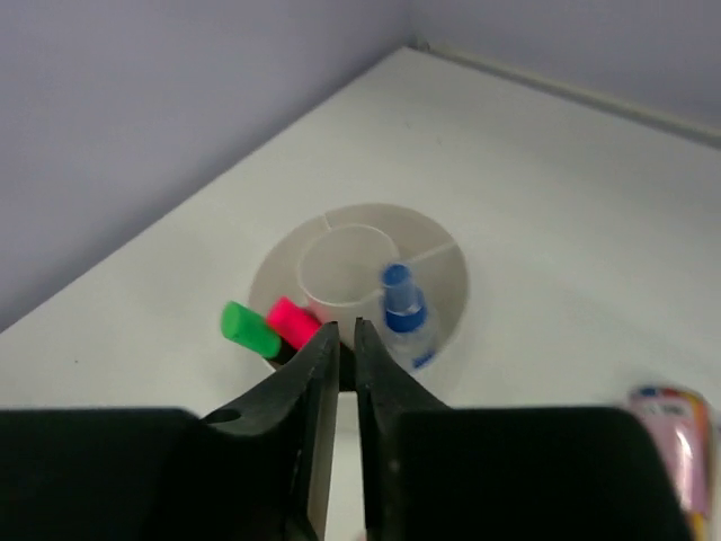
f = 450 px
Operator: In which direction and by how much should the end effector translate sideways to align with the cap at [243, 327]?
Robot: left by 6.0 cm
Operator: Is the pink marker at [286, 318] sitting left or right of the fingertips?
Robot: left
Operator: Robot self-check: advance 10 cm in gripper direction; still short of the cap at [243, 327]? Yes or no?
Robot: no
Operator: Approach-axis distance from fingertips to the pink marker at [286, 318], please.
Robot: about 6.7 cm
